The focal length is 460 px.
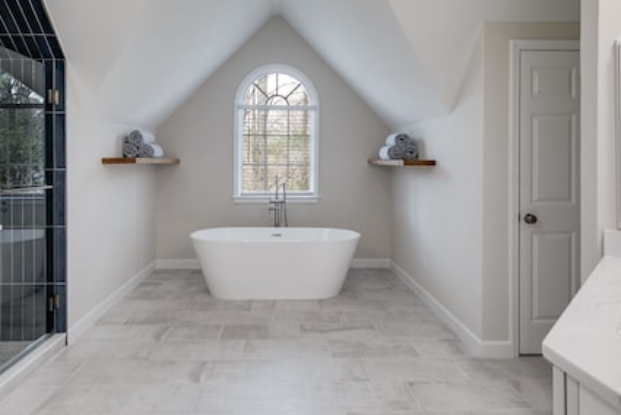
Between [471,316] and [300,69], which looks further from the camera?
[300,69]

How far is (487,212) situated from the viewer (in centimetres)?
312

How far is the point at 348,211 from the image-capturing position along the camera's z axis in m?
5.65

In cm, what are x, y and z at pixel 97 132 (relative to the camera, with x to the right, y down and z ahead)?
(-171, -61, 358)

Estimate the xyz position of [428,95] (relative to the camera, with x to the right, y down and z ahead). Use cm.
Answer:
(93, -89, 363)

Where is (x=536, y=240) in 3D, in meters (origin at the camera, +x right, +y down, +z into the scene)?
(1.49, 0.21, 3.15)

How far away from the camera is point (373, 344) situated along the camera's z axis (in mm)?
3332

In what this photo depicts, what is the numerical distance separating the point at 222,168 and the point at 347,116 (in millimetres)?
1632

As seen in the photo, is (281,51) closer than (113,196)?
No

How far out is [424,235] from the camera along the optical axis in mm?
4369

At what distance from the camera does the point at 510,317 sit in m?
3.17

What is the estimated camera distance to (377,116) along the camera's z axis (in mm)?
5570

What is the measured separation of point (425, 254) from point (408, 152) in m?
0.97

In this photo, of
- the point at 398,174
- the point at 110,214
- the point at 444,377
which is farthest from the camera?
the point at 398,174

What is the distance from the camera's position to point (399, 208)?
5264 millimetres

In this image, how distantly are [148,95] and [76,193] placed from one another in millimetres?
1254

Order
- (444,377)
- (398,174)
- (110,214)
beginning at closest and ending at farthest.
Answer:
1. (444,377)
2. (110,214)
3. (398,174)

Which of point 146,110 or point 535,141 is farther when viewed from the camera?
point 146,110

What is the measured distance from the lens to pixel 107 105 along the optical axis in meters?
3.49

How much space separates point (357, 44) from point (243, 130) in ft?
6.90

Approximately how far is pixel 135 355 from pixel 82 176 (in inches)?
52.6

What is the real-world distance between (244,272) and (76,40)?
7.78 feet

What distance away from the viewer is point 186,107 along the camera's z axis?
213 inches
